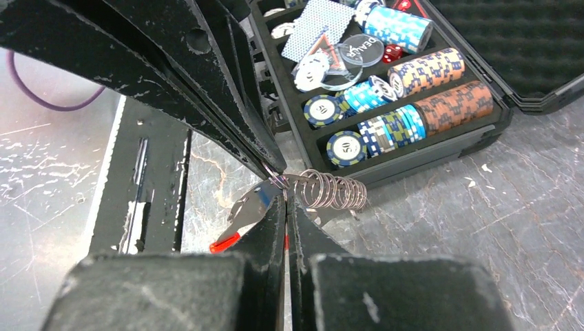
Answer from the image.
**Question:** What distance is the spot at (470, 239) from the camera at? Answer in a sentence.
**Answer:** The spot at (470, 239) appears at a camera distance of 0.291 m.

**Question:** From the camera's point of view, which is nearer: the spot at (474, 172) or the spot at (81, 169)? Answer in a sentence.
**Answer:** Comparing how far the spot at (474, 172) and the spot at (81, 169) are from the camera, the nearer is the spot at (474, 172).

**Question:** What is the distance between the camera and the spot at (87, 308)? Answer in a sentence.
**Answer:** The distance between the camera and the spot at (87, 308) comes out to 0.031 m.

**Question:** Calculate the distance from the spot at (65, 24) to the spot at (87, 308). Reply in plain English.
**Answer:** Straight-line distance, the spot at (65, 24) to the spot at (87, 308): 0.082 m.

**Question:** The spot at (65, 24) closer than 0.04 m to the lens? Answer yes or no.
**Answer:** no

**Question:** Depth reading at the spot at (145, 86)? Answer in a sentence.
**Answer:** The estimated depth of the spot at (145, 86) from the camera is 0.107 m.

